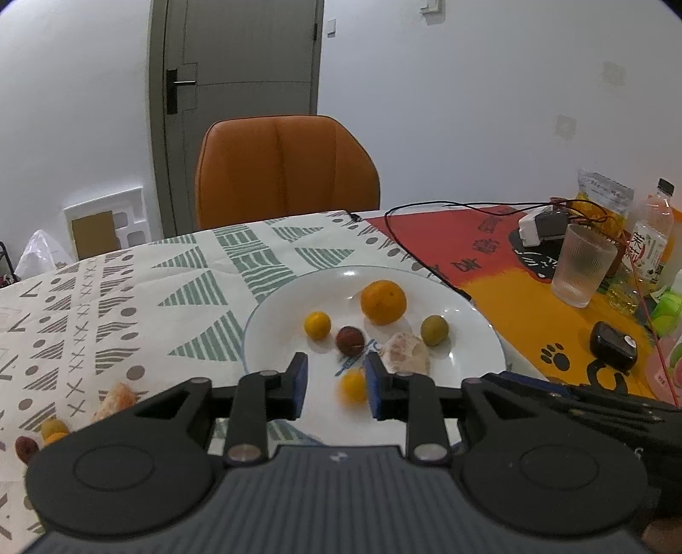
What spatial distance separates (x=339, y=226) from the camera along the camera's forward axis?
1.623 feet

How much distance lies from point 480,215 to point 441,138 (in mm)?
445

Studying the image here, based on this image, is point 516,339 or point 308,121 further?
point 308,121

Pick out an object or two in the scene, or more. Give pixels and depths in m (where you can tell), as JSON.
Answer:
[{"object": "white plate", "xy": [478, 324], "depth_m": 0.262}, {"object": "orange mat", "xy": [524, 315], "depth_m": 0.340}, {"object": "peeled segment", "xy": [116, 398], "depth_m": 0.183}, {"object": "dark red fruit", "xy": [350, 340], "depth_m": 0.256}, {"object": "green fruit", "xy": [434, 329], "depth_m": 0.268}, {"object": "ribbed glass", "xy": [581, 270]}]

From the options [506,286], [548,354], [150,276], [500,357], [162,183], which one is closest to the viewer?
[500,357]

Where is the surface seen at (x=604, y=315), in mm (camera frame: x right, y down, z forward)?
(395, 46, 346)

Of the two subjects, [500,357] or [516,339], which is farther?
[516,339]

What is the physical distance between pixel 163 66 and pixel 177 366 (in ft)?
5.014

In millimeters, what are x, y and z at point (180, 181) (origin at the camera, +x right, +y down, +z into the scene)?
(-801, -524, 1408)

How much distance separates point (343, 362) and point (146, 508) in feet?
0.735

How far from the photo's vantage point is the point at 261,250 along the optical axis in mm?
401

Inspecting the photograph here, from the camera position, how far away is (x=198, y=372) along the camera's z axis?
0.770ft

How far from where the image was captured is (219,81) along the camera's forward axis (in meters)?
1.237

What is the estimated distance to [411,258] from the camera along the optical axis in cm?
39.0

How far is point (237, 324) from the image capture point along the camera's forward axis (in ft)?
0.945

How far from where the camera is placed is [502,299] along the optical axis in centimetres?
36.8

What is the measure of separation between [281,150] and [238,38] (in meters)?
1.037

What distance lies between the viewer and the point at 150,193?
134.8 centimetres
